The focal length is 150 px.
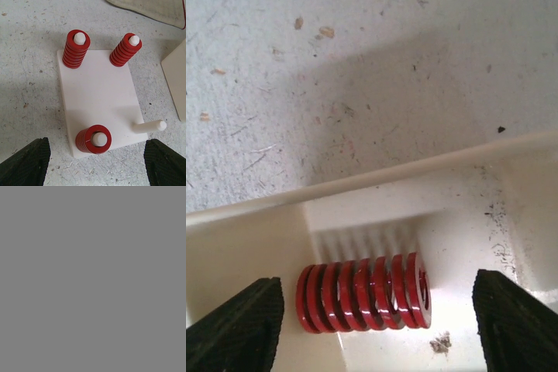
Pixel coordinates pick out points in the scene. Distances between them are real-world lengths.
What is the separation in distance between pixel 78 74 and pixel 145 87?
0.130m

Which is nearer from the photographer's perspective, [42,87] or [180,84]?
[42,87]

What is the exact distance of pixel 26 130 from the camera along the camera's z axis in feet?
0.645

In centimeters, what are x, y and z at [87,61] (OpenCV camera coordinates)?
(-0.8, -5.1, 24.4)

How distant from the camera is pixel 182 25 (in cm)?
37.0

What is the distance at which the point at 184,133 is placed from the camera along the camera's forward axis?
0.905 feet

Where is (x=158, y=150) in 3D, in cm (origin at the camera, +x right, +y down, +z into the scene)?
(3.3, 2.9, 7.4)

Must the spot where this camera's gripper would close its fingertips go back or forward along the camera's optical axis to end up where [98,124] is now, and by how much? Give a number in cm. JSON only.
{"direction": "forward", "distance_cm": 12.2}

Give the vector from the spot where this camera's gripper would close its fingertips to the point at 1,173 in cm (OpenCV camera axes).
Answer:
(-3.8, -0.4, -3.8)

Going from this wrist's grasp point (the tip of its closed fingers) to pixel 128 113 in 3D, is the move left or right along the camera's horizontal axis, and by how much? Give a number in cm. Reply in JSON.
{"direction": "right", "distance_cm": 5.3}

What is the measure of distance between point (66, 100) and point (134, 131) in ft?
0.368

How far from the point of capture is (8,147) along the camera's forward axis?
0.606 ft

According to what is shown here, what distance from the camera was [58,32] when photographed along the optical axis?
25.8cm

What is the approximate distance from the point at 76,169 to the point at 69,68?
14.2cm

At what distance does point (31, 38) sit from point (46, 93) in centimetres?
9.2

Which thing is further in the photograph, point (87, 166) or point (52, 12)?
point (52, 12)

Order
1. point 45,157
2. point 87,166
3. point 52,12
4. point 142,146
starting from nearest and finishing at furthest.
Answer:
point 45,157
point 87,166
point 142,146
point 52,12

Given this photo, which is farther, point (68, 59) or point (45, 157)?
point (68, 59)

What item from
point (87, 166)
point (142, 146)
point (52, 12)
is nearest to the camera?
point (87, 166)

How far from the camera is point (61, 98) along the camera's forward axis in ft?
0.737

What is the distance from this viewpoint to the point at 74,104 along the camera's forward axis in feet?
0.705

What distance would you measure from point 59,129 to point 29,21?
179 mm

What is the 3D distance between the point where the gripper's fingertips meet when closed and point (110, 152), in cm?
14.0

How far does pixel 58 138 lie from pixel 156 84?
208 millimetres

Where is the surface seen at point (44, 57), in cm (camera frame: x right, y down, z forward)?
(-7.5, -5.5, 23.6)

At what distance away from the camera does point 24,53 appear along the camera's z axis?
0.228 metres

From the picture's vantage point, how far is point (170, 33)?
0.354 m
